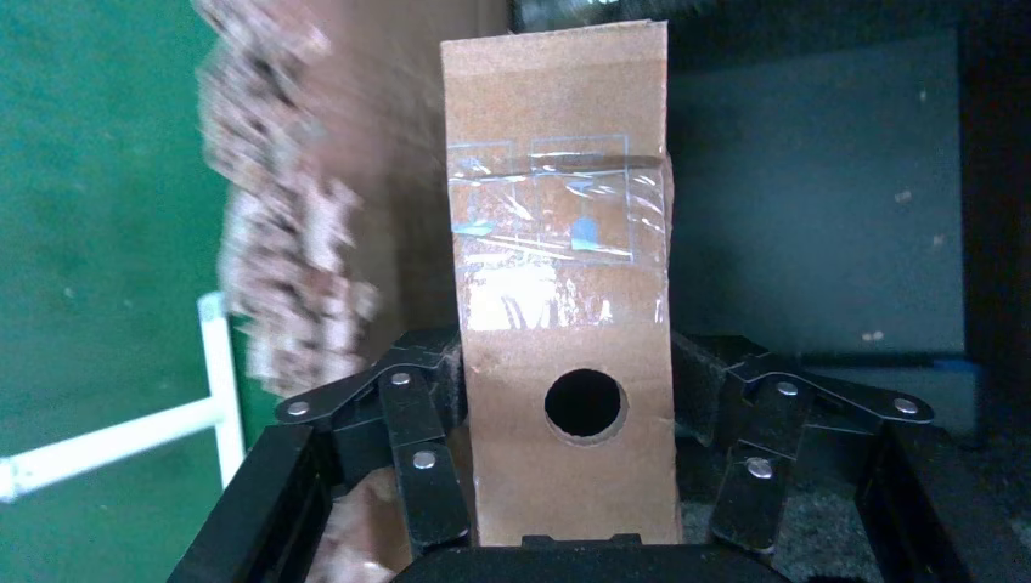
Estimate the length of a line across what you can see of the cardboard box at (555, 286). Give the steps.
Real size ≈ 5.4 cm
Edge pixels: (456, 290), (667, 282)
Apparent size = √((667 - 456)² + (290 - 282)²) = 211 px
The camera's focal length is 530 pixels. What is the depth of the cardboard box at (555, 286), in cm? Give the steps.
Distance = focal length × real size / apparent size = 530 × 5.4 / 211 = 13.6 cm
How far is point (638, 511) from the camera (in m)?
0.136
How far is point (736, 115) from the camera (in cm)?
27.3
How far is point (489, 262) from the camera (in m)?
0.137
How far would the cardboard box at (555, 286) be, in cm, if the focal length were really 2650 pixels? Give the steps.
Distance = focal length × real size / apparent size = 2650 × 5.4 / 211 = 67.8 cm
